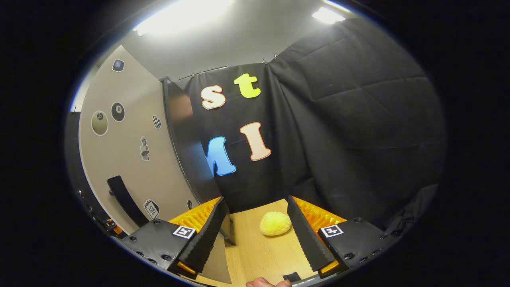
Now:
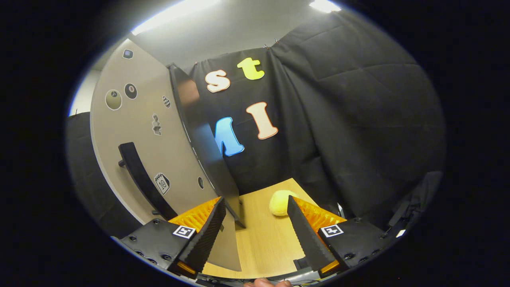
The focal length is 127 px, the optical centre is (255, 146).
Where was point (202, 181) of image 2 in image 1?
[191, 204]
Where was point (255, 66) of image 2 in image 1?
[252, 83]
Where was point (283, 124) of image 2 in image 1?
[277, 145]
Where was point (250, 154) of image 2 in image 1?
[242, 174]
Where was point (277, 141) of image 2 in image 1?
[270, 162]
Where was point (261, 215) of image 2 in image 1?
[252, 234]
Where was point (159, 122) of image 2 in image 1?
[147, 146]
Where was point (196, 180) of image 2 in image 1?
[185, 203]
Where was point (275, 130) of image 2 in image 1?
[268, 151]
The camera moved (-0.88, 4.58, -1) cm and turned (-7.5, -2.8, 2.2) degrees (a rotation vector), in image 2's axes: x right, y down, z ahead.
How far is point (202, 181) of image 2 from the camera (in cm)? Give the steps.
Same point in image 1: (191, 204)
Lens distortion: too large to triangulate
Depth ≈ 38.4 cm
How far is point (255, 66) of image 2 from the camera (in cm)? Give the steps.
Same point in image 1: (252, 83)
Lens distortion: too large to triangulate
Depth ≈ 85.7 cm
